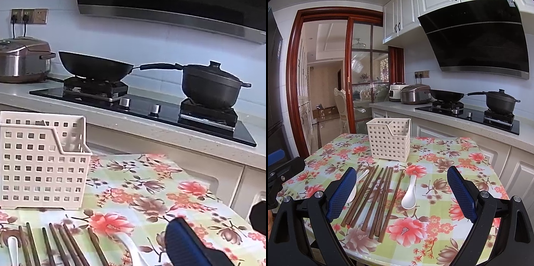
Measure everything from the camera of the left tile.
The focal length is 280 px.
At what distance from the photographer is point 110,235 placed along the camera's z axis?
1.394 feet

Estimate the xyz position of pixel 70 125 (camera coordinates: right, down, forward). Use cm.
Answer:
(-11.1, -1.3, 49.6)

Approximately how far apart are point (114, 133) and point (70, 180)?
417 millimetres

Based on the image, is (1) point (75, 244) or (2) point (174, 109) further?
(2) point (174, 109)

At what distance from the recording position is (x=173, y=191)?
633 millimetres

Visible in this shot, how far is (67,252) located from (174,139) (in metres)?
0.51

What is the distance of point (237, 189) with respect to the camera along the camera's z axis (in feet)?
2.62

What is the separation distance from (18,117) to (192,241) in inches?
16.59

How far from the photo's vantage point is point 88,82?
1.11m

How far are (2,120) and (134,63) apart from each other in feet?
3.40

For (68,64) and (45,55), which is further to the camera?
(45,55)

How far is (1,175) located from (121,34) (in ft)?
3.72

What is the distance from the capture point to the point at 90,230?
0.42 m

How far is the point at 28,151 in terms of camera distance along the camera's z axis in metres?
0.40

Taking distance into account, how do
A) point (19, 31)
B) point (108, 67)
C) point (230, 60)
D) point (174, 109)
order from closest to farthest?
1. point (108, 67)
2. point (174, 109)
3. point (230, 60)
4. point (19, 31)

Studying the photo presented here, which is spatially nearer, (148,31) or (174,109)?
(174,109)

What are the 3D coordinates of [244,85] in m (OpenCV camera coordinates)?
(0.424, -0.169, 0.990)

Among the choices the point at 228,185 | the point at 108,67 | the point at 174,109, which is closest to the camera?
the point at 228,185

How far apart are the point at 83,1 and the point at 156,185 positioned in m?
1.01

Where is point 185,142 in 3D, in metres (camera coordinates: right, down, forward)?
(0.149, 0.026, 0.791)

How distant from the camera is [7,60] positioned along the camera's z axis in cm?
114.9

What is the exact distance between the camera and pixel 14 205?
16.64 inches

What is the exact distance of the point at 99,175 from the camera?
0.63 metres
